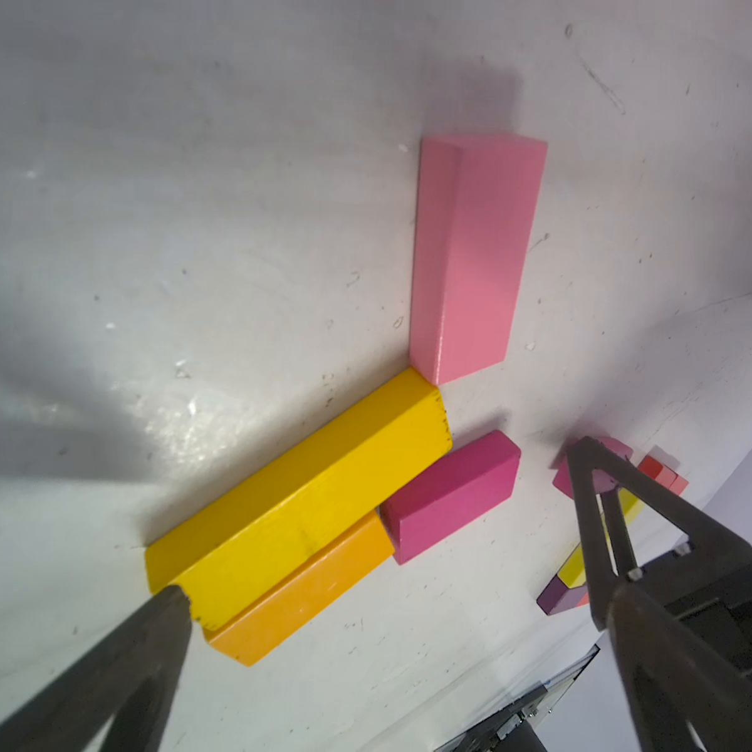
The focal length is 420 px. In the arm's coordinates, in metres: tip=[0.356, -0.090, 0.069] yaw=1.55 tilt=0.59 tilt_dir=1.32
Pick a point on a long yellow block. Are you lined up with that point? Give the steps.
Long yellow block: at (249, 539)
Where the gripper would land: (333, 493)
Error right in the image ≈ -0.024 m
Error up in the image ≈ -0.002 m
Image right, in the arm's axes = (cos(yaw), sin(yaw)) = (cos(1.55), sin(1.55)) = (0.021, 1.000)
Image up, in the arm's axes = (-sin(yaw), cos(yaw)) = (-1.000, 0.021)
Move = error right * image right + error up * image up = -0.024 * (0.021, 1.000) + (-0.002) * (-1.000, 0.021) = (0.001, -0.024) m
Target = tip + move = (0.356, -0.090) + (0.001, -0.024) = (0.357, -0.114) m
Length of the move = sqrt(0.001^2 + (-0.024)^2) = 0.024 m
Lined up (within 0.02 m)? 0.024 >= 0.02, so no
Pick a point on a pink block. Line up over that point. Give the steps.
Pink block: at (479, 173)
Where the gripper would land: (333, 493)
Error right in the image ≈ 0.042 m
Error up in the image ≈ 0.076 m
Image right, in the arm's axes = (cos(yaw), sin(yaw)) = (cos(1.55), sin(1.55)) = (0.021, 1.000)
Image up, in the arm's axes = (-sin(yaw), cos(yaw)) = (-1.000, 0.021)
Move = error right * image right + error up * image up = 0.042 * (0.021, 1.000) + 0.076 * (-1.000, 0.021) = (-0.075, 0.044) m
Target = tip + move = (0.356, -0.090) + (-0.075, 0.044) = (0.281, -0.046) m
Length of the move = sqrt((-0.075)^2 + 0.044^2) = 0.087 m
Already lined up (within 0.02 m)? 0.087 >= 0.02, so no
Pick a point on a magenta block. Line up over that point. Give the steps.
Magenta block: at (562, 471)
Where the gripper would land: (333, 493)
Error right in the image ≈ 0.139 m
Error up in the image ≈ -0.084 m (as if seen from straight overhead; perspective puts the point's pixel above the landing spot)
Image right, in the arm's axes = (cos(yaw), sin(yaw)) = (cos(1.55), sin(1.55)) = (0.021, 1.000)
Image up, in the arm's axes = (-sin(yaw), cos(yaw)) = (-1.000, 0.021)
Move = error right * image right + error up * image up = 0.139 * (0.021, 1.000) + (-0.084) * (-1.000, 0.021) = (0.087, 0.137) m
Target = tip + move = (0.356, -0.090) + (0.087, 0.137) = (0.443, 0.047) m
Length of the move = sqrt(0.087^2 + 0.137^2) = 0.162 m
Already lined up (within 0.02 m)? 0.162 >= 0.02, so no
